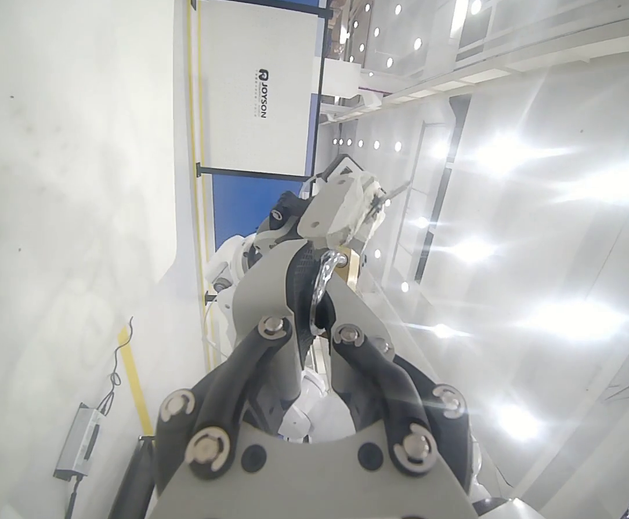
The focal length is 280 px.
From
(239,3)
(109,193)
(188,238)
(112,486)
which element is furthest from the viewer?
(188,238)

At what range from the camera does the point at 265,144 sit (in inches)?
111.15

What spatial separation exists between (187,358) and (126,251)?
116.34 inches

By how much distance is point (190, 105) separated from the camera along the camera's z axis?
2.632 meters

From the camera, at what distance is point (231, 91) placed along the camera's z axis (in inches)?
102.36

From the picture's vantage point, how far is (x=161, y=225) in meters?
0.466

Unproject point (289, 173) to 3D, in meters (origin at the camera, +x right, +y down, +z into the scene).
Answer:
(-0.259, -0.912, 2.968)

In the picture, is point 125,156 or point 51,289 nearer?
point 51,289

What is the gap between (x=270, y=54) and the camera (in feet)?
8.148

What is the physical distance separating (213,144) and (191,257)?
47.57 inches

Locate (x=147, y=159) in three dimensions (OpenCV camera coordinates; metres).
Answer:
(-0.229, -0.136, 0.381)

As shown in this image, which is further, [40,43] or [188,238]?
[188,238]

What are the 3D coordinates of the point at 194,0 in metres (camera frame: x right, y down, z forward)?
(-1.014, -2.187, 2.278)

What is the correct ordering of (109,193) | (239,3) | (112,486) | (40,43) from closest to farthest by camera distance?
1. (40,43)
2. (109,193)
3. (112,486)
4. (239,3)

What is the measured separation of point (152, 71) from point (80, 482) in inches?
69.49

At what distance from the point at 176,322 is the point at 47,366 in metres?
2.592

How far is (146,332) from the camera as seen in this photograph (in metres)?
1.925

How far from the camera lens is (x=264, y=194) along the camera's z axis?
3058 mm

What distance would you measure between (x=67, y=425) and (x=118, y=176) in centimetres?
142.1

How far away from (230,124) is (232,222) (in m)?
1.007

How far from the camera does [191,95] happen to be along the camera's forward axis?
259.5cm

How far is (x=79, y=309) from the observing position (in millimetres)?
260

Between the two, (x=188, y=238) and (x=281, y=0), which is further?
(x=188, y=238)
